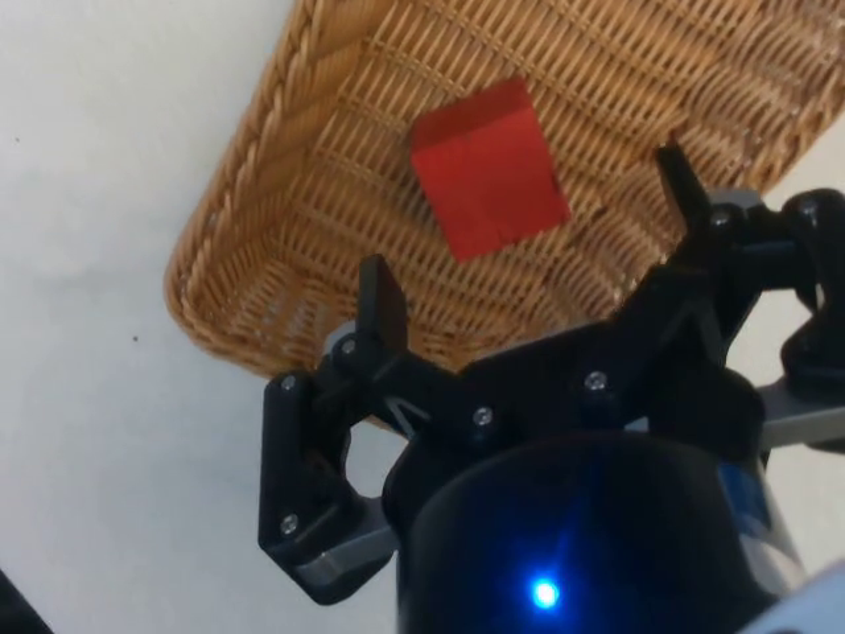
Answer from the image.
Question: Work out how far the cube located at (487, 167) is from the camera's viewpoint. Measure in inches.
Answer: 11.9 in

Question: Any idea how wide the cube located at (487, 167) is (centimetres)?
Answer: 4.9 cm

